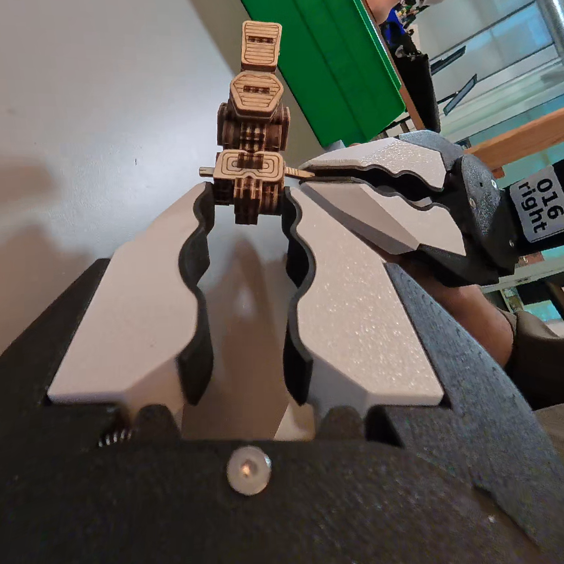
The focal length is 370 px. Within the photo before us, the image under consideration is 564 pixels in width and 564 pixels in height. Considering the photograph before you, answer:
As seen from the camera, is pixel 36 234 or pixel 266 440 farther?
pixel 36 234

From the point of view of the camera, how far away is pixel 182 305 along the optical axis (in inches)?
3.19

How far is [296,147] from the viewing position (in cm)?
35.6

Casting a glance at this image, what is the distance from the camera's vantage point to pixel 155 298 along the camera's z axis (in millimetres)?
82

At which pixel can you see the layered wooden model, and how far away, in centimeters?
[250, 143], 13.1 centimeters

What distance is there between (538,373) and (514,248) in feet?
0.619

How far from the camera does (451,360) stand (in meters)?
0.076

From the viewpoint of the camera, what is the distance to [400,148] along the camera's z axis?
18.6 cm

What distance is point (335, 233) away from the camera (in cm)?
10.4

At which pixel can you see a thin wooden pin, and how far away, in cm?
(298, 172), 15.1 cm

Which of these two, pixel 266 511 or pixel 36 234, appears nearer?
pixel 266 511

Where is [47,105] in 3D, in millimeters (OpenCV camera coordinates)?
(-93, -70, 128)

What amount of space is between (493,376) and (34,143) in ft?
0.500

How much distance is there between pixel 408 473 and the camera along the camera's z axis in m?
0.057

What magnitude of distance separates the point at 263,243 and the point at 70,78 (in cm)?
14.3

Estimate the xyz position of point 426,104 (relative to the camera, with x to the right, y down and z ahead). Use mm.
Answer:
(610, -764, 1503)

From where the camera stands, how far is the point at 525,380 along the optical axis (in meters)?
0.372

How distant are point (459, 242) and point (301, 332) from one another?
0.509 ft
